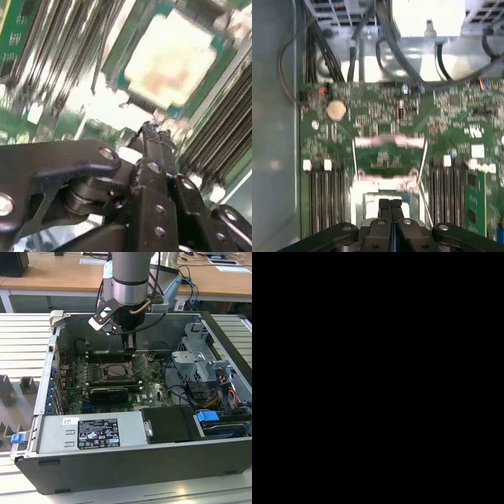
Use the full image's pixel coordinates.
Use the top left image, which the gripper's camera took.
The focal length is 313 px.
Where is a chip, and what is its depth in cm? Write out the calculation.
Location: (169, 54)
Opposite edges: (146, 98), (193, 24)
Apparent span = sqrt((193 - 146)**2 + (98 - 24)**2) = 88 px
Actual span ~ 4.8 cm
Depth = focal length * actual span / apparent span = 313 * 4.8 / 88 = 17.1 cm
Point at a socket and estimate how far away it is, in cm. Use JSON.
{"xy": [213, 65], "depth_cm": 18.3}
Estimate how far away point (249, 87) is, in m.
0.195
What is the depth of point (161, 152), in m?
0.145
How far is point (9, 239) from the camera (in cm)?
6.7
